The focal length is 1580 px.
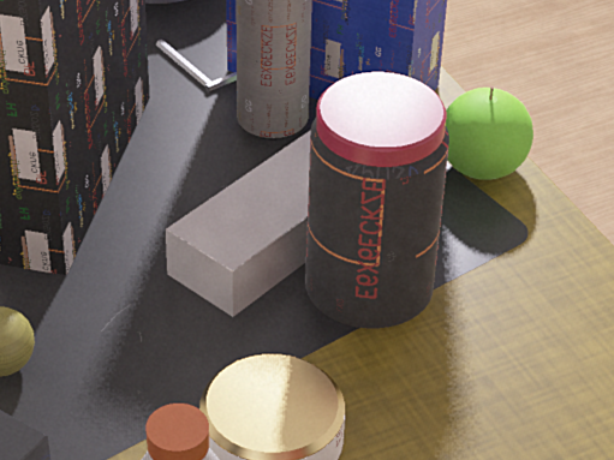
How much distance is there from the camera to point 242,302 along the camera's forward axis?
102.2 cm

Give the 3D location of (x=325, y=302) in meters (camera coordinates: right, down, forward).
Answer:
(0.012, 0.046, 1.011)

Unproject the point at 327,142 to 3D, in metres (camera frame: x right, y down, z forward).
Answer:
(0.012, -0.052, 0.936)

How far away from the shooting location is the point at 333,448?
0.913 meters

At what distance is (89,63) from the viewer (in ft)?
3.360

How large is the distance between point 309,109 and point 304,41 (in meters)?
0.088

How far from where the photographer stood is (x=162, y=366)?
98.7 centimetres

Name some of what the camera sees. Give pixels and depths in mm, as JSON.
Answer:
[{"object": "can", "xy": [273, 43], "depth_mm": 1102}, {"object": "hex key", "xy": [195, 71], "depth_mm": 1215}]

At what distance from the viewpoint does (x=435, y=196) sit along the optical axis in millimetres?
960

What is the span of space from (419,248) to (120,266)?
210 mm

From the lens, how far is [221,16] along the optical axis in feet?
4.212

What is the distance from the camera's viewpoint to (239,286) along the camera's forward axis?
1.010m

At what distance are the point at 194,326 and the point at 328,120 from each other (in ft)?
0.564

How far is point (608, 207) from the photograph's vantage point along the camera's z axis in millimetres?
2180
